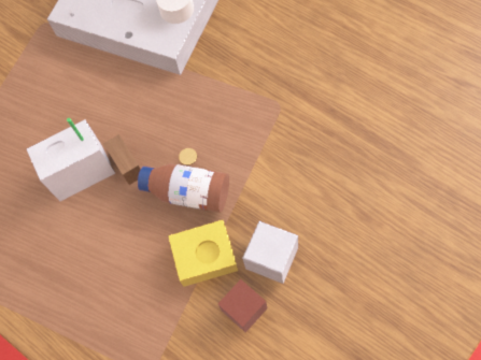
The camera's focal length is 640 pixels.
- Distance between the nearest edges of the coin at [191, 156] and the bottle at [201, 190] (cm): 1.9
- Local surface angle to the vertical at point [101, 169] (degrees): 0
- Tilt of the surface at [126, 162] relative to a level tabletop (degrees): 0
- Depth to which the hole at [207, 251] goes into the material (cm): 0.7
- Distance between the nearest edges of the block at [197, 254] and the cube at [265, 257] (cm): 0.9
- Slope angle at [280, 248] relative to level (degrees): 0
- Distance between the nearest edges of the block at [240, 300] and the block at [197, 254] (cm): 2.1
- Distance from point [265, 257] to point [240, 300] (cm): 5.4
